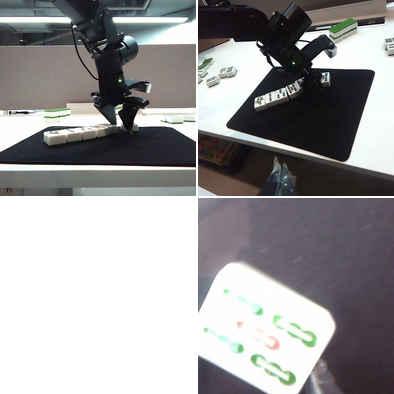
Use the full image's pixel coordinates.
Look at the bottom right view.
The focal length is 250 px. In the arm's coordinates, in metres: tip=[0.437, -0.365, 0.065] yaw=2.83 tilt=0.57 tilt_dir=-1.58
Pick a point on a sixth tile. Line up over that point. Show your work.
Sixth tile: pixel (260, 327)
Where the gripper would land: (245, 362)
Error right in the picture ≈ 0.007 m
Error up in the picture ≈ 0.016 m
Picture right, in the arm's axes = (cos(yaw), sin(yaw)) = (cos(2.83), sin(2.83)) = (-0.952, 0.307)
Picture up, in the arm's axes = (-sin(yaw), cos(yaw)) = (-0.307, -0.952)
Move = error right * picture right + error up * picture up = 0.007 * (-0.952, 0.307) + 0.016 * (-0.307, -0.952) = (-0.012, -0.013) m
New position = tip + move = (0.437, -0.365) + (-0.012, -0.013) = (0.425, -0.378) m
Distance to move = sqrt((-0.012)^2 + (-0.013)^2) = 0.018 m
Already lined up (within 0.02 m)? 0.018 < 0.02, so yes
